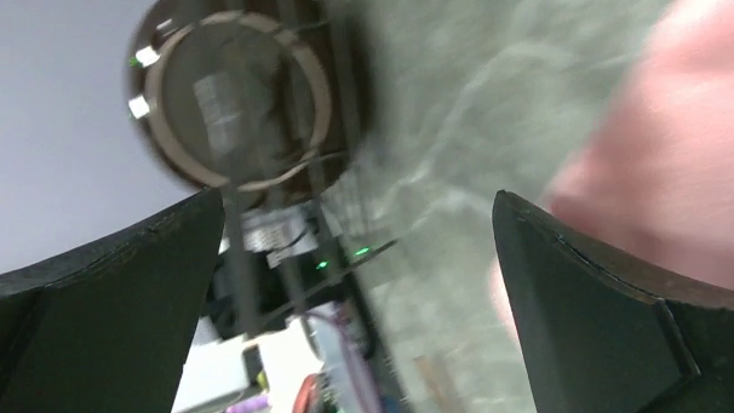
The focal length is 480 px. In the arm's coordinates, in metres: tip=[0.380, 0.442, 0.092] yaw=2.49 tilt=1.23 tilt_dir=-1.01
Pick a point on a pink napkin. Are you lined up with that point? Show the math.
Pink napkin: pixel (658, 182)
Going straight down, the gripper lands at: (535, 160)
Error right in the image ≈ 0.046 m
Error up in the image ≈ 0.021 m (measured in the arm's xy plane; from this camera angle, the point appears below the landing spot)
Image right, in the arm's axes = (cos(yaw), sin(yaw)) = (cos(2.49), sin(2.49)) = (-0.795, 0.606)
Image up, in the arm's axes = (-sin(yaw), cos(yaw)) = (-0.606, -0.795)
Move = error right · image right + error up · image up = 0.046 · (-0.795, 0.606) + 0.021 · (-0.606, -0.795) = (-0.049, 0.011) m
New position = tip + move = (0.380, 0.442) + (-0.049, 0.011) = (0.331, 0.453) m
Distance to move = √((-0.049)² + 0.011²) = 0.050 m
Lined up (within 0.02 m)? 0.050 ≥ 0.02, so no
